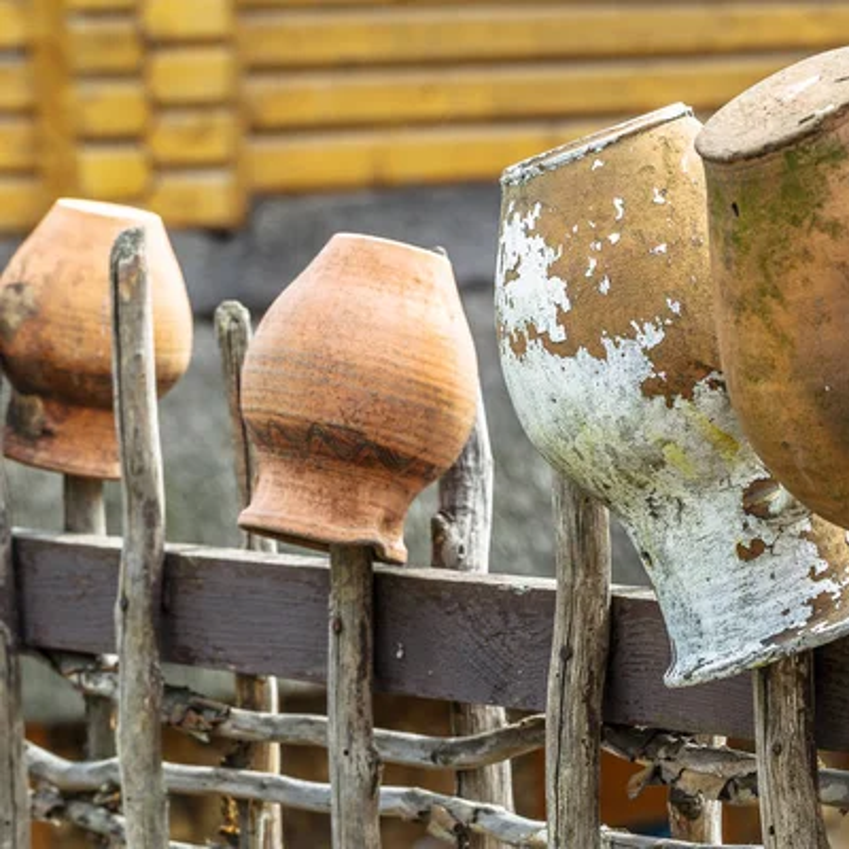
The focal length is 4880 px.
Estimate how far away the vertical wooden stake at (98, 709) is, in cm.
295.8
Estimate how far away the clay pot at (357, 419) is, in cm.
258.7
